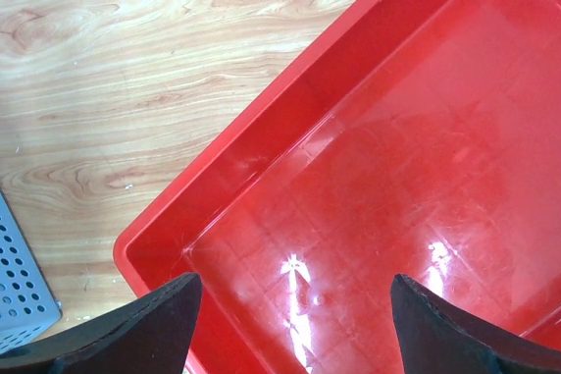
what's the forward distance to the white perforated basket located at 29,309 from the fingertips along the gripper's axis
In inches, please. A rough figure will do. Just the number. 5
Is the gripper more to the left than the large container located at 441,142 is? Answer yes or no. yes
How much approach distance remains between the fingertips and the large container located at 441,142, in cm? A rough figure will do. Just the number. 19
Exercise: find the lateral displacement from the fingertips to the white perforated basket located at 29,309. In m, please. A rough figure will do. 0.29 left
